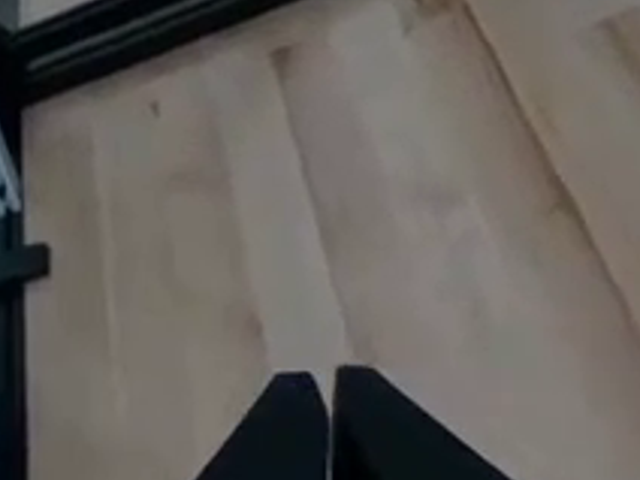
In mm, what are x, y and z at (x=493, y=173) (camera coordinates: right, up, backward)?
(98, 38, -582)

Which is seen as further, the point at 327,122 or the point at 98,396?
the point at 327,122

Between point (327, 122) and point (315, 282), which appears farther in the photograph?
point (327, 122)

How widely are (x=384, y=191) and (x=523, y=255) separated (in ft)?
0.31

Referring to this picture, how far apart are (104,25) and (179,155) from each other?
0.16 meters

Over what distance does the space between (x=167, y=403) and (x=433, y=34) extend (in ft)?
1.00

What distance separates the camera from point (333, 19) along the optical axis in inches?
27.78

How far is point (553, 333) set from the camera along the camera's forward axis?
0.51m

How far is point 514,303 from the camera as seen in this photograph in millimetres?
526

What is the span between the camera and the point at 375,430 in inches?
3.45

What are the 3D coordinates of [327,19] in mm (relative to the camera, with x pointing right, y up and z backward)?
(3, 157, -707)

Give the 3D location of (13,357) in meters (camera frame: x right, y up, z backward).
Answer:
(-0.192, -0.073, -0.593)

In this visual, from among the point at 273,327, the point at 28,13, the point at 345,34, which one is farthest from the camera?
the point at 28,13

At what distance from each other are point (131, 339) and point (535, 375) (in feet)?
0.76

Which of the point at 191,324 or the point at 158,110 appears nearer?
the point at 191,324

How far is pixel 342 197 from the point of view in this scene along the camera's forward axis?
1.973ft

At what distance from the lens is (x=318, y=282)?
22.36 inches

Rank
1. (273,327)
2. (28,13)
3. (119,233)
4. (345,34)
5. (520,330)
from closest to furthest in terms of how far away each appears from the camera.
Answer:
1. (520,330)
2. (273,327)
3. (119,233)
4. (345,34)
5. (28,13)

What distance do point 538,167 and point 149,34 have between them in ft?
1.04

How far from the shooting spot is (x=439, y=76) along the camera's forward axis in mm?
642

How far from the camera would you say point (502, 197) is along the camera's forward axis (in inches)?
22.41

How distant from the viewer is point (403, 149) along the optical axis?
61.3cm

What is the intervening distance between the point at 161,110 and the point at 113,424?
250mm
